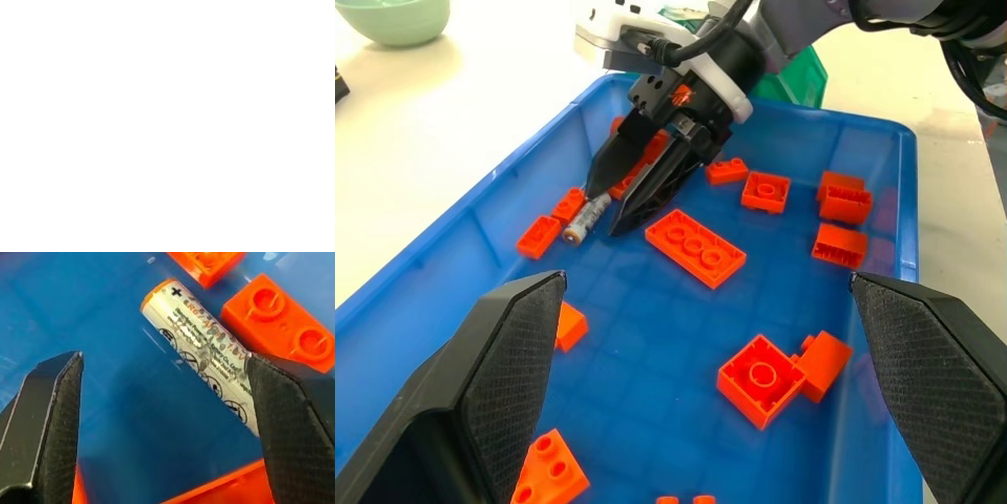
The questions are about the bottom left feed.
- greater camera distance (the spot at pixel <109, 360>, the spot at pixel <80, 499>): the spot at pixel <109, 360>
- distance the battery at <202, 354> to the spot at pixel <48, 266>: 64 mm
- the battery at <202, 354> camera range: 125 mm
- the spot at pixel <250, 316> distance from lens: 124 mm
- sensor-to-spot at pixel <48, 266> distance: 141 mm
